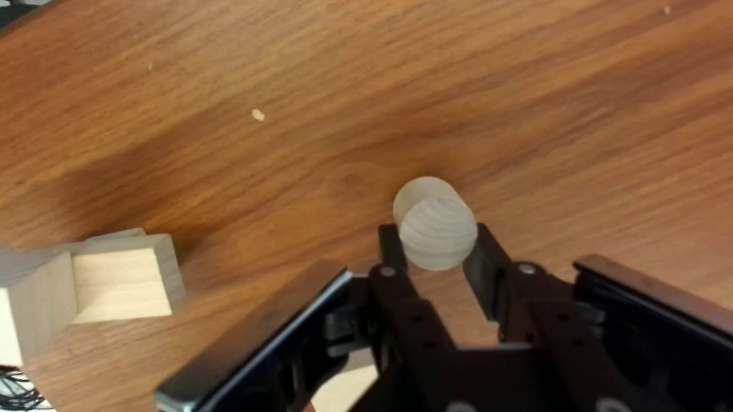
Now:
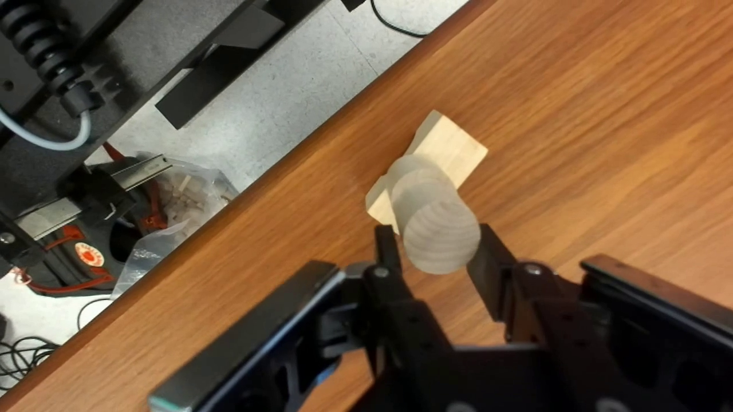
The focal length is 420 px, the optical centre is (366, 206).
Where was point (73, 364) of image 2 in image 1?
[61, 19]
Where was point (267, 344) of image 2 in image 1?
on the gripper
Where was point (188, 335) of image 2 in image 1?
[257, 17]
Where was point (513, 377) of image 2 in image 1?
on the gripper
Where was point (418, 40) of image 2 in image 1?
out of view
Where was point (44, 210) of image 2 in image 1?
out of view
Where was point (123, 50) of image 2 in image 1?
out of view
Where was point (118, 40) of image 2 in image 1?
out of view
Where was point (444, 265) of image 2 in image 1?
moved
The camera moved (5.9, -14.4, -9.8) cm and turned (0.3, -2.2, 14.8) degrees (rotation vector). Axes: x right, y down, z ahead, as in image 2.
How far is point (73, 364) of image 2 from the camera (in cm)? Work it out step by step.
In image 1: (61, 19)
Lens distortion: small
Without the rotation = (61, 19) rotated by (-0.3, 2.2, -14.8) degrees = (50, 106)
Parallax in y = 106 - 364 = -258 px
Pixels from centre = 106 - 206 = -100 px
Depth = (focal length · move down - pixels from centre · move ahead) / parallax = (420 · (-14.4) - (-100) · (-9.8)) / (-258) = (-6048 - 980) / (-258) = -7028 / (-258) = 27.2 cm
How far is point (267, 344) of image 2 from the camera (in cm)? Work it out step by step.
In image 1: it moves with the camera, so can't triangulate
Depth ≈ 9.4 cm
